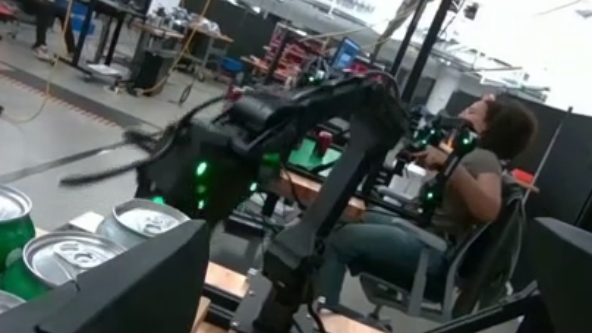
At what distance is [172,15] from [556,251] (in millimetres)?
5983

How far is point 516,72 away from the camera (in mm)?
4838

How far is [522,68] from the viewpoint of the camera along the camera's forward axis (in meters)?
4.80

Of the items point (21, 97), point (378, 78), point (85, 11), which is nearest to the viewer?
point (378, 78)

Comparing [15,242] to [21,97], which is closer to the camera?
[15,242]

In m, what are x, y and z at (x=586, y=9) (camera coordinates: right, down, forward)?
(2.876, -1.551, 4.442)

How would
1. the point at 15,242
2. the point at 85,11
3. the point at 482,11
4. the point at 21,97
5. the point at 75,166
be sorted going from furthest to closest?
the point at 85,11 > the point at 482,11 > the point at 21,97 > the point at 75,166 > the point at 15,242

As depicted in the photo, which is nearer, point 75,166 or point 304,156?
point 304,156

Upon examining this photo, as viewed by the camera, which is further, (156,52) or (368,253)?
(156,52)

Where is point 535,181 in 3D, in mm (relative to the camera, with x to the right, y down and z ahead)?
(2242, 137, 4279)

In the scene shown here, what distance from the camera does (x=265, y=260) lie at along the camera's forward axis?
72.4 cm

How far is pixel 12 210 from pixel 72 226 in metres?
0.61

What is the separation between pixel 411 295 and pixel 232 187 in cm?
171.1

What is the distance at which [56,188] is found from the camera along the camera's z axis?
286.9 centimetres

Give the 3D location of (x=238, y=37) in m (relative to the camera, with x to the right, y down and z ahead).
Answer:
(-0.664, -1.506, 5.578)

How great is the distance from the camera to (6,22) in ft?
19.07

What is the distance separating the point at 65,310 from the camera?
6.7 cm

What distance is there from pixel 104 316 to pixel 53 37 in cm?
635.1

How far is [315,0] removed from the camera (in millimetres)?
5315

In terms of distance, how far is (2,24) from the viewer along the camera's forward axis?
5830 millimetres

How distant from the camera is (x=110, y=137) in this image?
13.236 feet

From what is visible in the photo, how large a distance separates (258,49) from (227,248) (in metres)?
3.42

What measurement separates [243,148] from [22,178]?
2.79m
